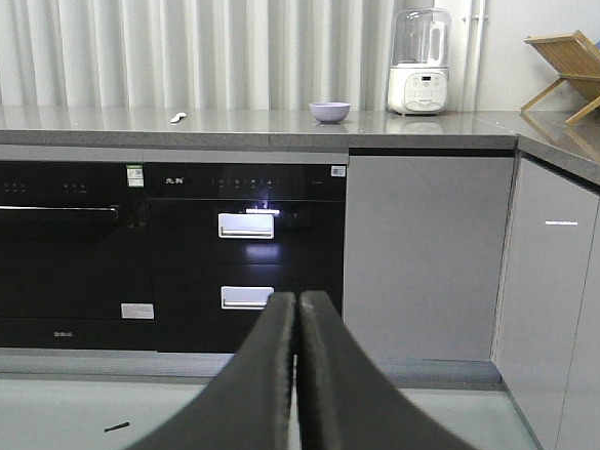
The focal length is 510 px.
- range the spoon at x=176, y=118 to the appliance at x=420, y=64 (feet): 3
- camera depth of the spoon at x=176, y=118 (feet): 5
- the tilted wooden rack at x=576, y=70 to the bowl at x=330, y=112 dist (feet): 3
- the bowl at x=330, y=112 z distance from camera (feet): 5
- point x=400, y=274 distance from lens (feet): 5
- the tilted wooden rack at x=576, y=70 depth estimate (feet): 6
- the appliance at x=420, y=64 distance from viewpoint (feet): 6
